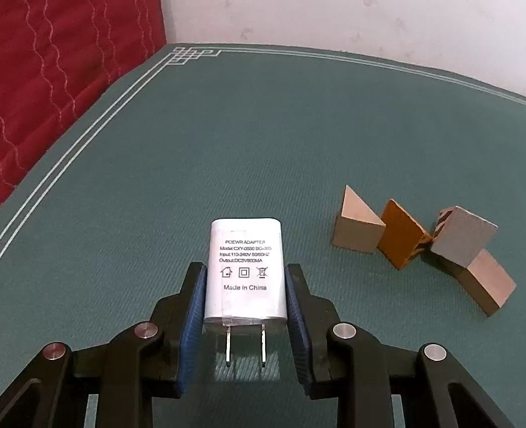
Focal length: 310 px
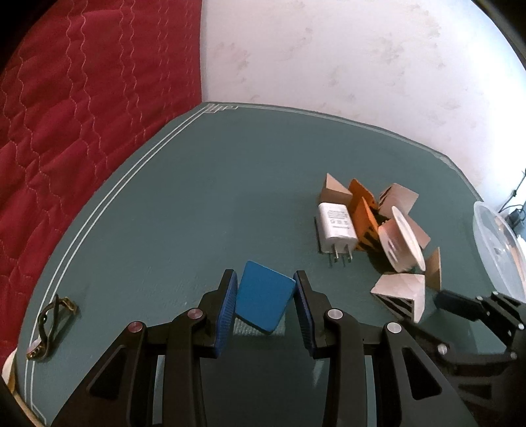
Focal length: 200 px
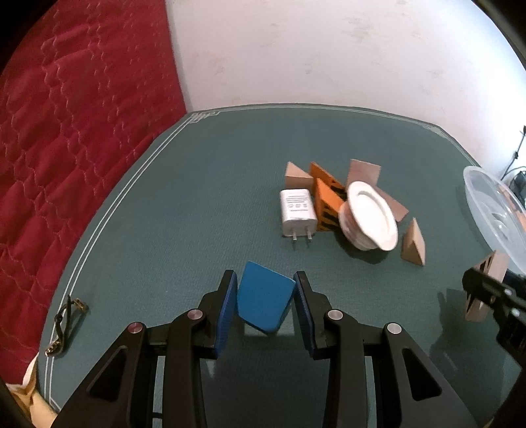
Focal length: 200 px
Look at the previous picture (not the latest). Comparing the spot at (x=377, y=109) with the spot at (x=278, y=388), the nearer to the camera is the spot at (x=278, y=388).
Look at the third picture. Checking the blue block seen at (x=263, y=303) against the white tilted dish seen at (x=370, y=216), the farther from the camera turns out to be the white tilted dish.
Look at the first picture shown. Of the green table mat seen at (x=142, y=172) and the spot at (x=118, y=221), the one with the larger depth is the green table mat seen at (x=142, y=172).
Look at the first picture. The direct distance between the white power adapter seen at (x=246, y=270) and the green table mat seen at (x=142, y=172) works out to 6.7 inches.
